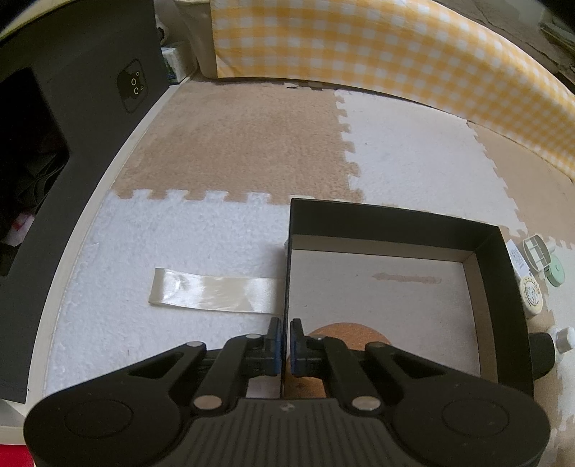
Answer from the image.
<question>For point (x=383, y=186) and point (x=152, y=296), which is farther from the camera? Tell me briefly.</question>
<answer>That would be point (x=383, y=186).</answer>
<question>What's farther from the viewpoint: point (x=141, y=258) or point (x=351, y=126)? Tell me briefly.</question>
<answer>The more distant is point (x=351, y=126).</answer>
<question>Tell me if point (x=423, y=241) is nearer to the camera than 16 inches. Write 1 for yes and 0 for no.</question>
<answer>1</answer>
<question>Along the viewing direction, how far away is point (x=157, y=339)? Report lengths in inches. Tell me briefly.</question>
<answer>It's about 7.9 inches away.</answer>
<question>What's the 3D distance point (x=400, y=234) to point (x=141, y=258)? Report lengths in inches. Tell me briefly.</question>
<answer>Approximately 9.6 inches.</answer>
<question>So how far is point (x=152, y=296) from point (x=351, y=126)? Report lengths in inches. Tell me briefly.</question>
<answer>Looks like 13.6 inches.</answer>
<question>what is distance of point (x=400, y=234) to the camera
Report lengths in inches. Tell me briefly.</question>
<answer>About 8.6 inches.</answer>
